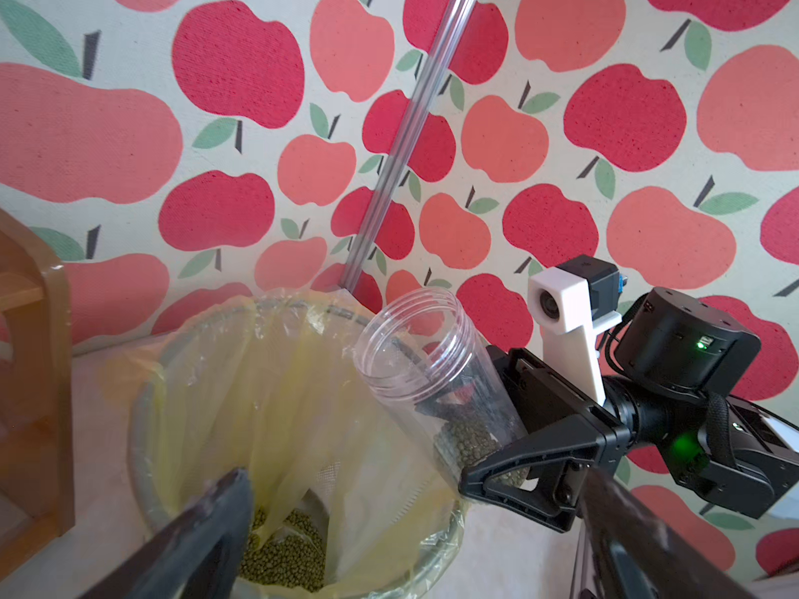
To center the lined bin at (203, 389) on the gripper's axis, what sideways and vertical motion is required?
Left by 16.0 cm, down by 8.5 cm.

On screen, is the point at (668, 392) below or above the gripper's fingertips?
Above.

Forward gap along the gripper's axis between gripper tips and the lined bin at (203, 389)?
13.1 cm.

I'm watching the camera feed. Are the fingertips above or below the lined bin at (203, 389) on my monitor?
Below.

